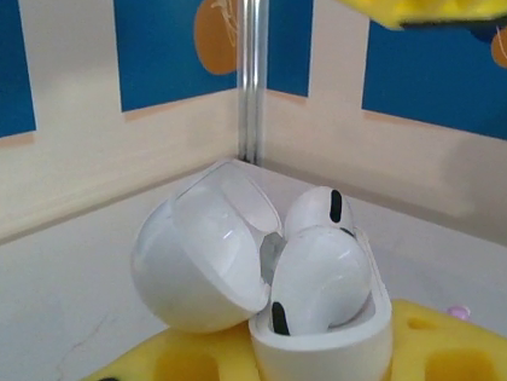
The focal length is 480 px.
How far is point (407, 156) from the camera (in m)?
0.793
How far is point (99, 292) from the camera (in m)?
0.505
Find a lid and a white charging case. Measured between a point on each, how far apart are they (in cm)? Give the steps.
Lid: at (197, 264), depth ≈ 6.1 cm
White charging case: at (318, 354), depth ≈ 6.1 cm
Offset in the image plane ≈ 1.9 cm
Depth offset = 6.1 - 6.1 = 0.0 cm
Distance = sqrt(offset in the image plane^2 + depth offset^2) = sqrt(1.9^2 + 0.0^2) = 1.9 cm
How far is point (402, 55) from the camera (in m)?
0.756
